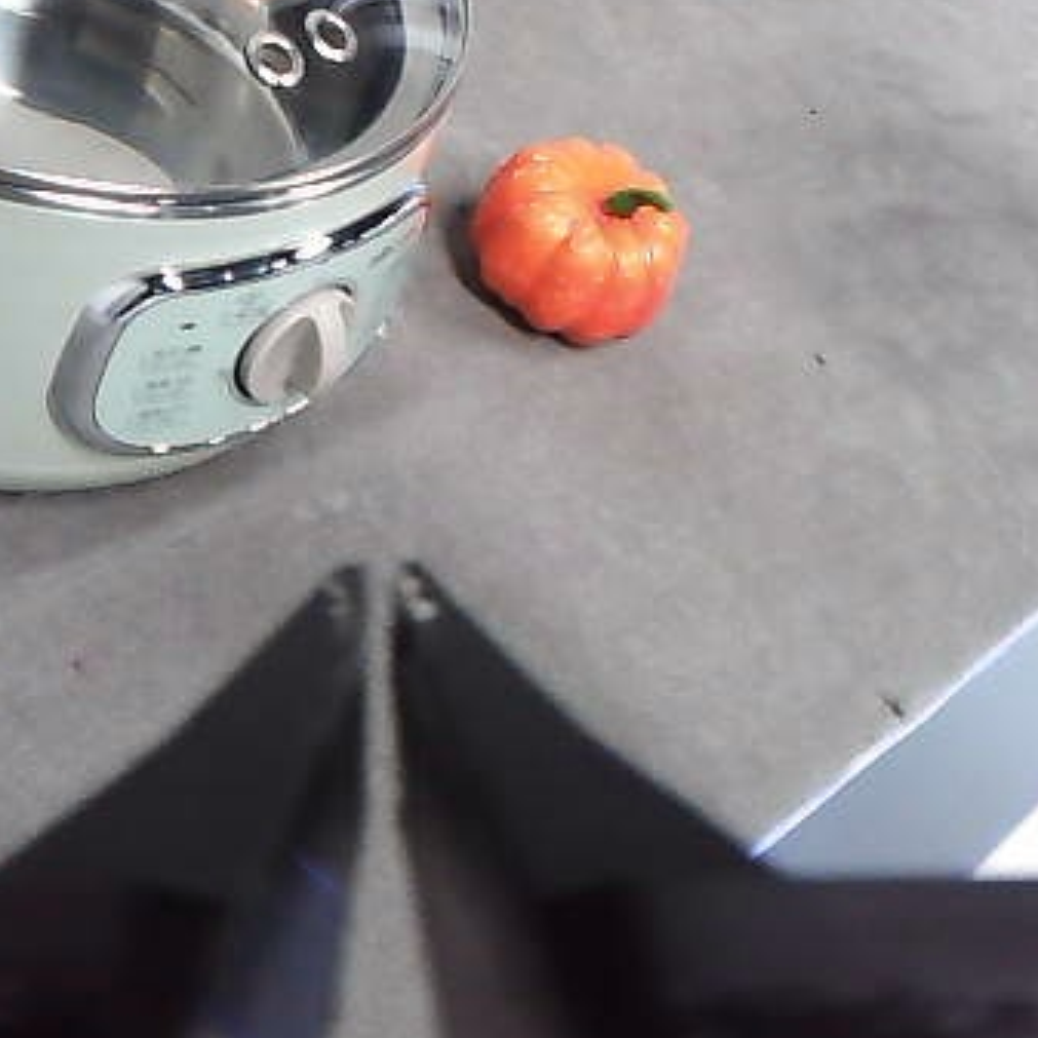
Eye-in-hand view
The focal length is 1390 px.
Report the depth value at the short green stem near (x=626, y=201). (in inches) 20.4in
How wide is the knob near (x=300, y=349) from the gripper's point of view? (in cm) 3.8cm
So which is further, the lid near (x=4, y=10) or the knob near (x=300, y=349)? The lid
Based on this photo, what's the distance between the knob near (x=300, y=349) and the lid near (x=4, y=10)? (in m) 0.191m
